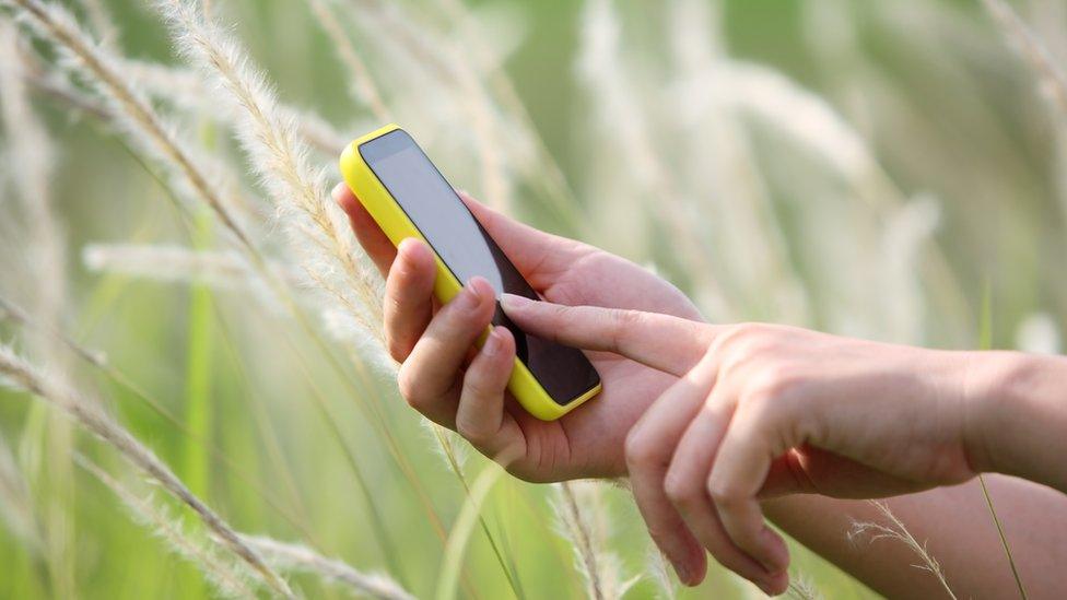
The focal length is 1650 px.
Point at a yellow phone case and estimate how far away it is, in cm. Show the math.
Location: (444, 274)
Endpoints: (346, 148), (558, 416)
Size in pixels = sqrt((558 - 346)**2 + (416 - 148)**2) = 342 px
Physical size ~ 10.8 cm
Distance = focal length * physical size / size in pixels = 1650 * 10.8 / 342 = 52.1 cm
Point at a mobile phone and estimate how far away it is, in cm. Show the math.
Location: (461, 260)
Endpoints: (363, 136), (577, 404)
Size in pixels = sqrt((577 - 363)**2 + (404 - 136)**2) = 343 px
Physical size ~ 11.0 cm
Distance = focal length * physical size / size in pixels = 1650 * 11.0 / 343 = 52.9 cm
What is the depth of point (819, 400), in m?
0.422
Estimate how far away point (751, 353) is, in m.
0.432
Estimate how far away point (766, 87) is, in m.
0.742
